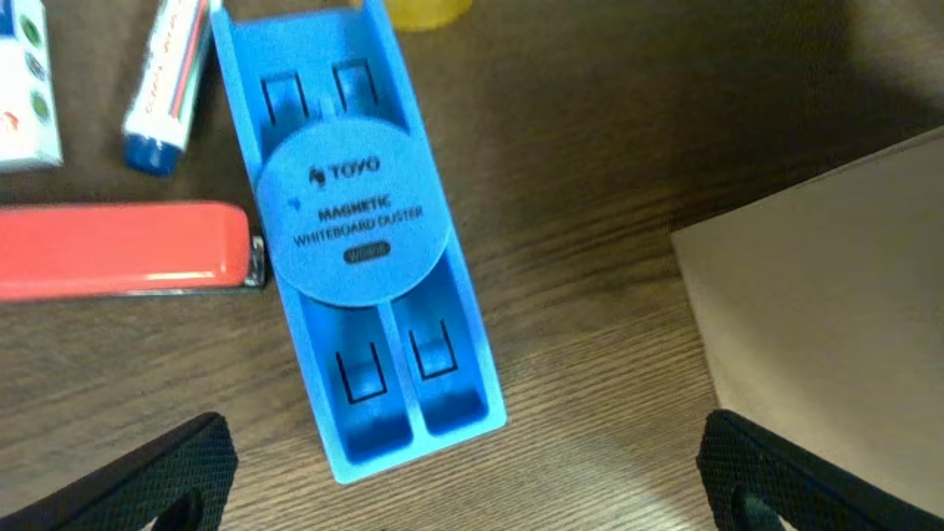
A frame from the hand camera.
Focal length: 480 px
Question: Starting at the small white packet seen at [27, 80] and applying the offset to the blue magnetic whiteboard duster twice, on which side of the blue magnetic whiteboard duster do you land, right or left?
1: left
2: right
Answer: 2

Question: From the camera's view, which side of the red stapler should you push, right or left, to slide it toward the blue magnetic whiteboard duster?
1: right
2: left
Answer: 2

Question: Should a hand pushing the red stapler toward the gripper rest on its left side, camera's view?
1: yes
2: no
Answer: 1

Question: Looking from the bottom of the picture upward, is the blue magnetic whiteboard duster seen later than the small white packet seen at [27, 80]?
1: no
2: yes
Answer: 1

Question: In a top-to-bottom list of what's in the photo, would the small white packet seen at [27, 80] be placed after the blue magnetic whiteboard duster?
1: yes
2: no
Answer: 2

